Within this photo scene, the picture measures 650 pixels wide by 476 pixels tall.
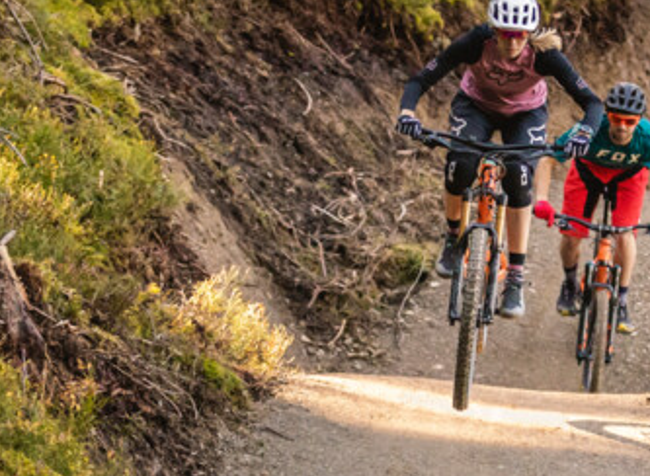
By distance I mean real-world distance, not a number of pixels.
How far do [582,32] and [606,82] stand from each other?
106cm

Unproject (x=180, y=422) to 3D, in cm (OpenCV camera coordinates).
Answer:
(-88, 113, 1532)

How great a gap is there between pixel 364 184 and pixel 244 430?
479 inches

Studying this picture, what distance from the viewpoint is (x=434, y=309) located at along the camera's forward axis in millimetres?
24922

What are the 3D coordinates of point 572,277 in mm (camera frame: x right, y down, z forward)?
(2105, 340, 21326)

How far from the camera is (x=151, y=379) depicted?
15386 millimetres

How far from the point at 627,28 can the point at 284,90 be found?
16.3 m

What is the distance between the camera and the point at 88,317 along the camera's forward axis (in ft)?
51.7

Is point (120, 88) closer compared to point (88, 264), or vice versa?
point (88, 264)

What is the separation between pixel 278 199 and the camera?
83.9ft

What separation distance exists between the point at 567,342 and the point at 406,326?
1.57 meters

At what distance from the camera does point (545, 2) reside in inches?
1548

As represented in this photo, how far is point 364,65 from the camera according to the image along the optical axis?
105 ft

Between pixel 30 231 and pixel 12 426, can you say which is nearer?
pixel 12 426

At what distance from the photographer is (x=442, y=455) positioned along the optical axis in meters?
16.0

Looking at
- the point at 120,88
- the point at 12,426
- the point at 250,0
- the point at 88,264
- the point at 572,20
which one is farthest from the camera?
the point at 572,20

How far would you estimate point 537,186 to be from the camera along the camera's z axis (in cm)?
2038

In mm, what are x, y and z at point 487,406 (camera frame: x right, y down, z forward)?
(1211, 1262, 18767)

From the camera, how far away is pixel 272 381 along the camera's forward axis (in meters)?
18.2

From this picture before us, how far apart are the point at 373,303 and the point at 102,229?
609 cm

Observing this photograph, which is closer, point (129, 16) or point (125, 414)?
point (125, 414)

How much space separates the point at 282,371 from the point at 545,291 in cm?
778

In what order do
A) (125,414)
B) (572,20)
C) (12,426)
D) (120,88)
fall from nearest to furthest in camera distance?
(12,426), (125,414), (120,88), (572,20)
